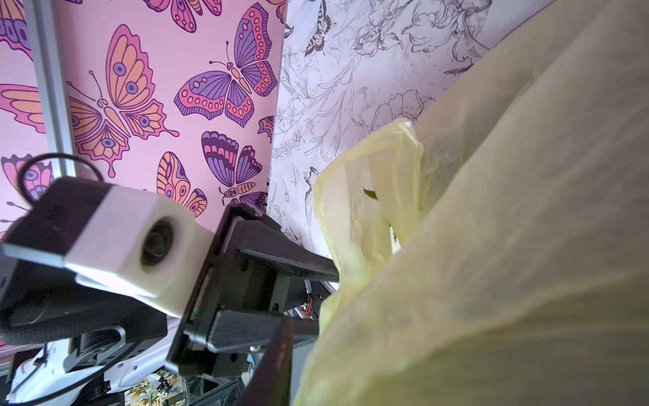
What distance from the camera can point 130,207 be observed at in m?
0.088

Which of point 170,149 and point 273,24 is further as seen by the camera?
point 273,24

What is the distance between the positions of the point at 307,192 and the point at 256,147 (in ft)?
0.874

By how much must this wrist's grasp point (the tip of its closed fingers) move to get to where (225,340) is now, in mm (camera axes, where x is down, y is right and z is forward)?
(21, -52, 29)

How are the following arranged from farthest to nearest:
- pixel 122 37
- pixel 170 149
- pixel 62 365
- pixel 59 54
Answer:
pixel 170 149, pixel 122 37, pixel 59 54, pixel 62 365

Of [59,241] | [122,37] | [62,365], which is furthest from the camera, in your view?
[122,37]

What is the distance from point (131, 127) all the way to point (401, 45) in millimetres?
532

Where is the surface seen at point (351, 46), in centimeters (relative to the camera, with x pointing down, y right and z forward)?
(-21.9, 5.0, 35.0)

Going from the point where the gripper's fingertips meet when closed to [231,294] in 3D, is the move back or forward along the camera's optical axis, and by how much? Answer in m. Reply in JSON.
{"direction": "forward", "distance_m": 0.048}

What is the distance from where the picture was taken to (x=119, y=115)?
1.505ft

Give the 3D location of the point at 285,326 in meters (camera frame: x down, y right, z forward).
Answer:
(0.043, -0.012, 0.083)

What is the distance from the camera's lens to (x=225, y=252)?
148 millimetres

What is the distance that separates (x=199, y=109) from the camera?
1.760 ft

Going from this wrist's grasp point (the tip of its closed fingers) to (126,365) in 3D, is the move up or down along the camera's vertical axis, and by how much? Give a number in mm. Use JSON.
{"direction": "down", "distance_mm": 165}

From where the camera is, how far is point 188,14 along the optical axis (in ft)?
1.536

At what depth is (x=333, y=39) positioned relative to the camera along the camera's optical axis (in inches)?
15.00

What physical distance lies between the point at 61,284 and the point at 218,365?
0.101m

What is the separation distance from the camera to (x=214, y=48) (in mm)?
514

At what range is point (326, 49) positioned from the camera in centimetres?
39.8

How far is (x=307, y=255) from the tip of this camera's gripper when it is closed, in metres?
0.051

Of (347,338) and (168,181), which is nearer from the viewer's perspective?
(347,338)

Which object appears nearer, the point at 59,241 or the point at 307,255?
the point at 59,241

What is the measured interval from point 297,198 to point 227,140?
25.9 centimetres

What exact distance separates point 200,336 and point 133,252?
66mm

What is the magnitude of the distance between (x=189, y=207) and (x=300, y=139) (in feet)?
1.150

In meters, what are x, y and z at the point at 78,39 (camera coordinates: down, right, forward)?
(-0.258, -0.418, 0.395)

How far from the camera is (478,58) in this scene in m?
0.220
